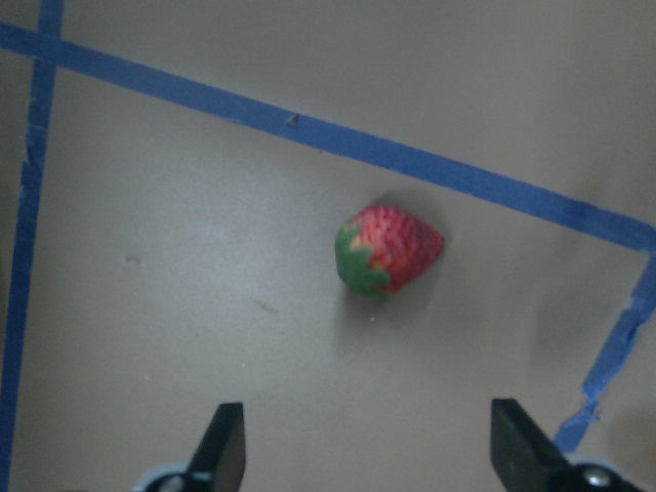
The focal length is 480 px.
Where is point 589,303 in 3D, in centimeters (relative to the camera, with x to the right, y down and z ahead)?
(9.3, 2.0, 17.0)

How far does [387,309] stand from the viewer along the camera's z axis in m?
0.183

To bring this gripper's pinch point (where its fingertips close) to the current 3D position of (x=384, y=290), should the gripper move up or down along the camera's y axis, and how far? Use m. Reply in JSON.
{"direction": "up", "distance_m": 0.044}

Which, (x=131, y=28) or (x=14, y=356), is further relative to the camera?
(x=14, y=356)

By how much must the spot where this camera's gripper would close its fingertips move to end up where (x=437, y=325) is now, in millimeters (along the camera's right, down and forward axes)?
(29, -28, 21)

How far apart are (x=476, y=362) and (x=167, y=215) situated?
133 millimetres

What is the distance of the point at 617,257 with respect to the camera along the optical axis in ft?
0.538

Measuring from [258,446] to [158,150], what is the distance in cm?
13.2

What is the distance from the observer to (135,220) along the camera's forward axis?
19.2 centimetres

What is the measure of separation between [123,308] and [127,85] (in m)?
0.091

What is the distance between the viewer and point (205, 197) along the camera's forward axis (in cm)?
18.4

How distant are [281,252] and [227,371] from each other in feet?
0.194

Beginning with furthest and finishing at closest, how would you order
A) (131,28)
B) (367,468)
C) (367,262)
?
(367,468) → (131,28) → (367,262)

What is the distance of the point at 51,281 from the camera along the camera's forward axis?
206 millimetres

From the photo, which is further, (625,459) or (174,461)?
(174,461)

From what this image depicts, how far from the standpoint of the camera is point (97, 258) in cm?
20.0

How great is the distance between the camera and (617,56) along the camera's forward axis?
0.489 ft

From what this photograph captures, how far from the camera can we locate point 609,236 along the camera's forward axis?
163 mm

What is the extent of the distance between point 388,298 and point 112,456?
155 mm

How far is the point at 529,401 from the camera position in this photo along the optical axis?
183 mm

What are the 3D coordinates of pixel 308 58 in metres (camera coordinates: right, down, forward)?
(-0.007, -0.066, 0.165)

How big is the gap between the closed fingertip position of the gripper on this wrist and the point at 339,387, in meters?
0.035

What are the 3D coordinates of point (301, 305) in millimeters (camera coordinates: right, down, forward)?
(-11, 23, 189)

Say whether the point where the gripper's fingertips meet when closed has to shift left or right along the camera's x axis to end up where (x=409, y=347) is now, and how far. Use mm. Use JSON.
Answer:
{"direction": "right", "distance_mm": 19}

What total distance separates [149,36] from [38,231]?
0.095 metres

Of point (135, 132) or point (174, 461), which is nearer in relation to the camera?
point (135, 132)

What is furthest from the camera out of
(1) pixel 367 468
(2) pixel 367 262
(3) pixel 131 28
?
(1) pixel 367 468
